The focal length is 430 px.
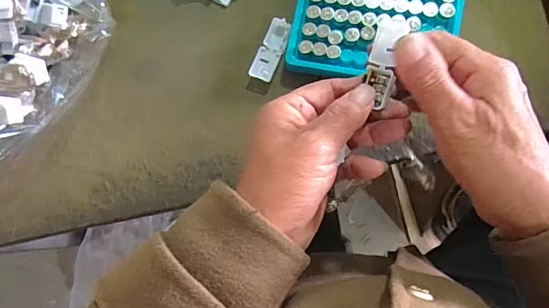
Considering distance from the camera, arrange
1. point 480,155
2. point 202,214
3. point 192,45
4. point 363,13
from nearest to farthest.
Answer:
point 480,155 → point 202,214 → point 363,13 → point 192,45

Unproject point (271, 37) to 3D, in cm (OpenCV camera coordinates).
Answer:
(-0.3, -9.9, 36.5)

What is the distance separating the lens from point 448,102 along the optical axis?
228 mm

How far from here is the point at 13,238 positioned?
1.193ft

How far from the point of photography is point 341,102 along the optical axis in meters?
0.27

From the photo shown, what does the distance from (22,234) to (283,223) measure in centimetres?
25.6

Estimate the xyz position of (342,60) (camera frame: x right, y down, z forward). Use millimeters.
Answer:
(55, -75, 343)

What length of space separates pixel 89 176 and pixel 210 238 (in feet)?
0.60

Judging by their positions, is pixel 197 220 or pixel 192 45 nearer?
pixel 197 220

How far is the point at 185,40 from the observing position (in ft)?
1.25

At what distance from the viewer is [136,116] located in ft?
1.22

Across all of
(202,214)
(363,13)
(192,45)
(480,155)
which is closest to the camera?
(480,155)

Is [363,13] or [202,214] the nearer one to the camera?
[202,214]

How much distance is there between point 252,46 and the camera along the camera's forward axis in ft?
1.23

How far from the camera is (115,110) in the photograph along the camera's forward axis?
14.73 inches

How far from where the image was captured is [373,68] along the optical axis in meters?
0.27

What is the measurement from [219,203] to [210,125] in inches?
5.37

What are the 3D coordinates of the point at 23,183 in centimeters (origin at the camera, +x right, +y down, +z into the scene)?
(-21.7, 2.6, 37.1)

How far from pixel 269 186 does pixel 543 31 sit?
0.889 ft

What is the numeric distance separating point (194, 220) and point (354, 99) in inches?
4.83

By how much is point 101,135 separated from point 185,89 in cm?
8.3

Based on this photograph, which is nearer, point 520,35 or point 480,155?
point 480,155

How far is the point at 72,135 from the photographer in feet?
1.23
